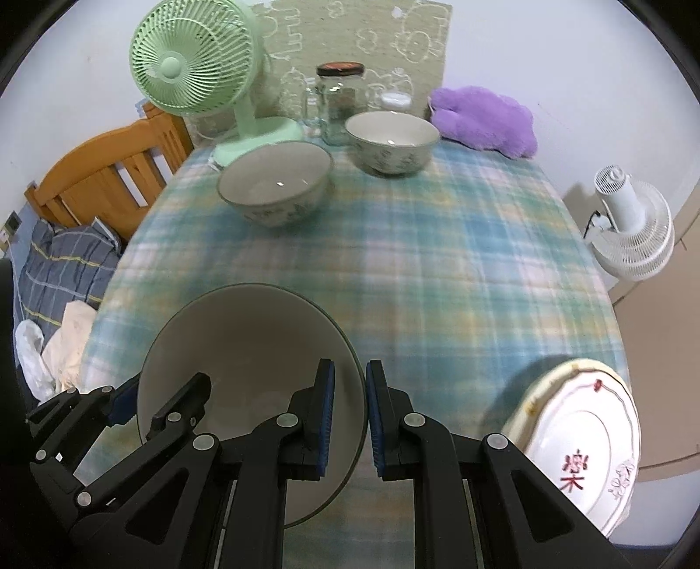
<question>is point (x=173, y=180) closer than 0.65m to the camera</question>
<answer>Yes</answer>
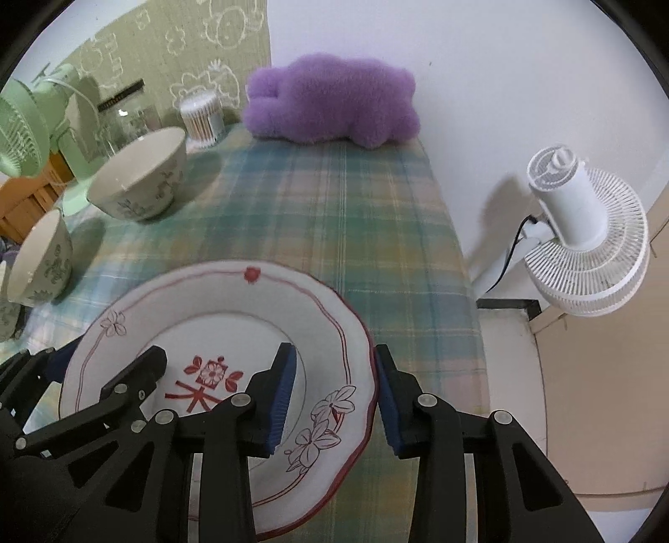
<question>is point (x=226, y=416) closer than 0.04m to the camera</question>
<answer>No</answer>
